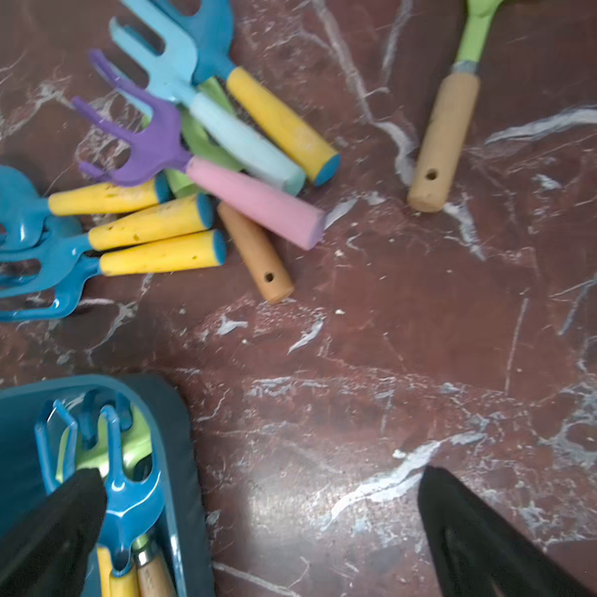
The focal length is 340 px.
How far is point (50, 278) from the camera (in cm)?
27.7
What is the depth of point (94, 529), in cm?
9.1
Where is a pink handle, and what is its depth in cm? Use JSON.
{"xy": [292, 218], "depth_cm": 21.2}
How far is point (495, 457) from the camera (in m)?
0.223
